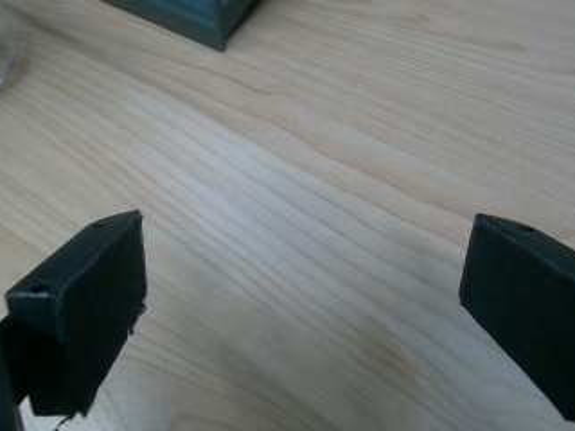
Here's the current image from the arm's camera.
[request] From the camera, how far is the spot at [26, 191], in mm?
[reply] I'd say 156mm.
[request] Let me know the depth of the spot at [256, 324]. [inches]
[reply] About 5in from the camera.
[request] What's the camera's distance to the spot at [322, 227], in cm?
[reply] Maybe 15cm.
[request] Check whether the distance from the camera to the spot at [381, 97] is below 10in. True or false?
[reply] True.
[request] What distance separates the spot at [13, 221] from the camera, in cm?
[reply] Its depth is about 15cm.
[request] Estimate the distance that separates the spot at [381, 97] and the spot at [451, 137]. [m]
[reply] 0.04m or so.
